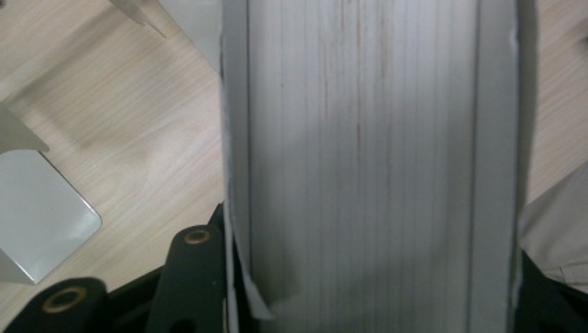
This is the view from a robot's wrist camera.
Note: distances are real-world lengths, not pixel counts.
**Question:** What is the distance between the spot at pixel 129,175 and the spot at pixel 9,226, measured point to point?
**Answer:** around 4.5 inches

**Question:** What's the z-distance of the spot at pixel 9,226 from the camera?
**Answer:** around 10.5 inches

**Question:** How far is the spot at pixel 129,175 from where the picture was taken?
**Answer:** around 10.6 inches

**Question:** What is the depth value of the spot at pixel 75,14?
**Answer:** around 10.3 inches

